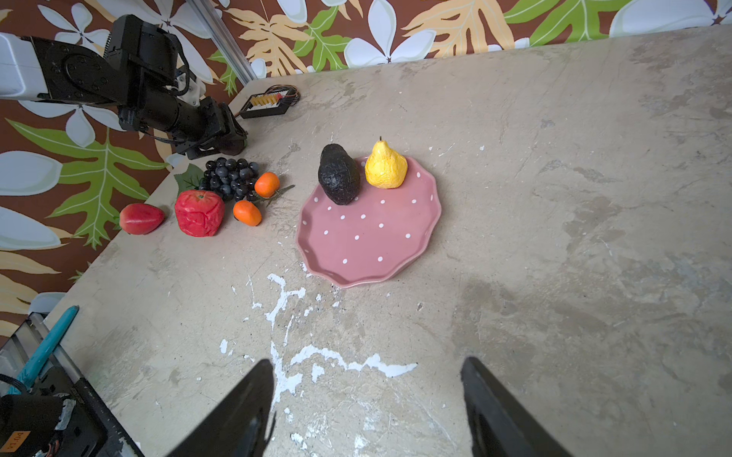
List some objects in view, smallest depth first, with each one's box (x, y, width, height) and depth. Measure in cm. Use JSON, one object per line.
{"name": "yellow pear", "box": [365, 137, 43, 52], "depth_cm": 32.7}
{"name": "pink polka dot plate", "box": [296, 157, 145, 131], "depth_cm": 32.9}
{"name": "black avocado", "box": [318, 144, 42, 61], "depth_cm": 33.6}
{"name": "red fruit", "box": [175, 190, 49, 47], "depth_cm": 40.5}
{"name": "red fruit", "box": [119, 203, 46, 32], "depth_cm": 49.8}
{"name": "green leaf", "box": [8, 120, 159, 129], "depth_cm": 56.9}
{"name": "black electronic component", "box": [237, 85, 63, 33], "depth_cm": 59.5}
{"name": "green leaf", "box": [293, 7, 59, 65], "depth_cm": 63.9}
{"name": "green leaf", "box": [208, 50, 30, 46], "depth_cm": 77.3}

